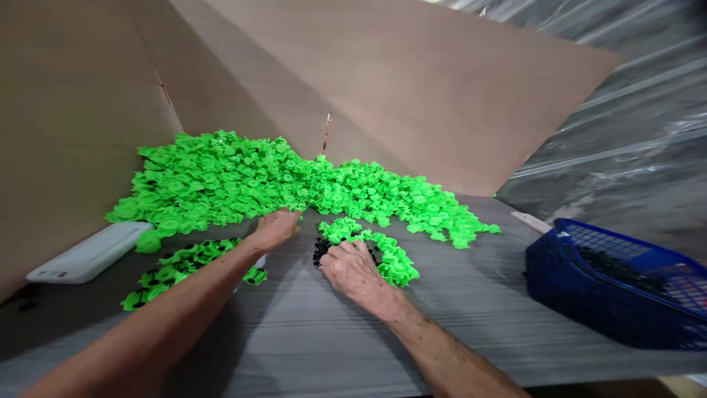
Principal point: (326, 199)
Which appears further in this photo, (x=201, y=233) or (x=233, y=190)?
(x=233, y=190)

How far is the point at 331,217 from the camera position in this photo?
0.508m

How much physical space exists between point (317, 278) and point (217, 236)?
9.66 inches

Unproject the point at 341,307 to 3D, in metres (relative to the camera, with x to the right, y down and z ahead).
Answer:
(0.024, 0.230, 0.282)

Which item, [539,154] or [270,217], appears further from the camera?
[539,154]

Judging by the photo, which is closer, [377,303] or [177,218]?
[377,303]

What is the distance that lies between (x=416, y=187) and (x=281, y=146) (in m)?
0.437

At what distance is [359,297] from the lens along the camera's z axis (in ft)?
0.798

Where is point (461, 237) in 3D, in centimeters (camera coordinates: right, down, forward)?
(35.9, 13.2, 46.5)

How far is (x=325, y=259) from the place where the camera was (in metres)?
0.292

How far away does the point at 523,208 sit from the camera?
0.760 metres

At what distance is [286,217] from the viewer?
34.5 centimetres

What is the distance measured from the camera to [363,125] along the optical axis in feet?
1.874

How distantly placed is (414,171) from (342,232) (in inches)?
20.76

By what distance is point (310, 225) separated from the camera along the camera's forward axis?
456mm

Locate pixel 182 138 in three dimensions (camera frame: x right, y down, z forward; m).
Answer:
(-0.394, -0.222, 0.478)

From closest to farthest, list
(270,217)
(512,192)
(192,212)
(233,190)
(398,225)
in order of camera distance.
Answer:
(270,217)
(192,212)
(233,190)
(398,225)
(512,192)

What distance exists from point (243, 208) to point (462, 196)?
2.744ft

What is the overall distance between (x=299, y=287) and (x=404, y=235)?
31.9cm

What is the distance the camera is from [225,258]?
0.248 meters

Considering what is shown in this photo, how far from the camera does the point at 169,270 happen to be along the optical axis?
0.957ft

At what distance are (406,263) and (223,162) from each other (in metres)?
0.548

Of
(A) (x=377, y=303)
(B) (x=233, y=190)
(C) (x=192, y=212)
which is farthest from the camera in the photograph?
(B) (x=233, y=190)
